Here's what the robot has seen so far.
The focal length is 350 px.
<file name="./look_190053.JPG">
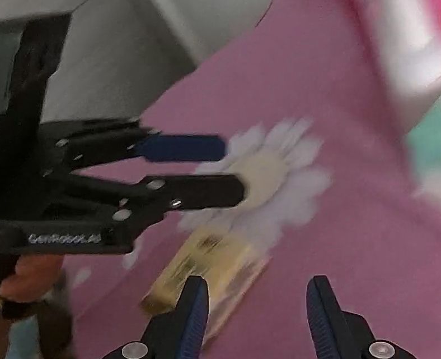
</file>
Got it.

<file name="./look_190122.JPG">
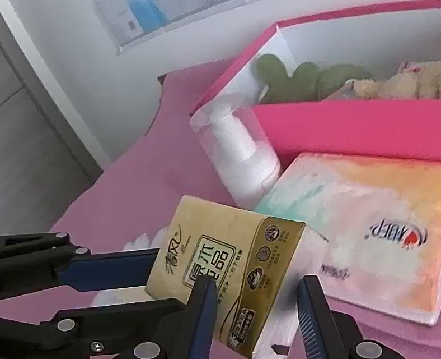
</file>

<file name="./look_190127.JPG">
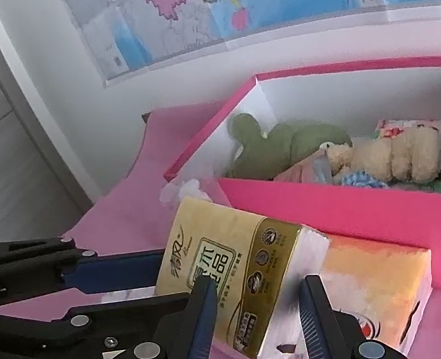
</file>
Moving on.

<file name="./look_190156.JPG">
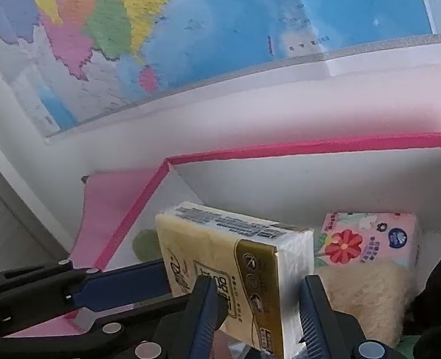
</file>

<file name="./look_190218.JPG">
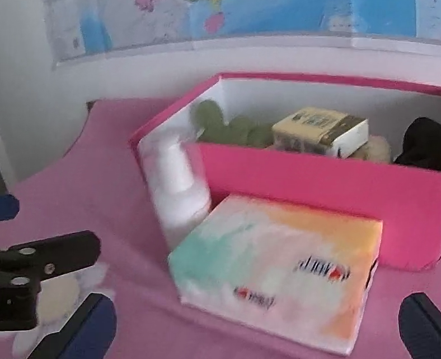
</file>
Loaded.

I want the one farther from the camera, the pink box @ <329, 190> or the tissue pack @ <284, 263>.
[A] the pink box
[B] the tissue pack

A

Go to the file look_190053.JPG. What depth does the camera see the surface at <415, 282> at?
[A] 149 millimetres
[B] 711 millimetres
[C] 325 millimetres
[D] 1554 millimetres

A

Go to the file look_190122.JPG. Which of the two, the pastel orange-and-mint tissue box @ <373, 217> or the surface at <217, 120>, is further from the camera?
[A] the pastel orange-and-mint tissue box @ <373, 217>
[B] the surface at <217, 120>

B

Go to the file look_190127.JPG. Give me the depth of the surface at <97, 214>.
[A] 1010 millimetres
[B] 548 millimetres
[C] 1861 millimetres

B

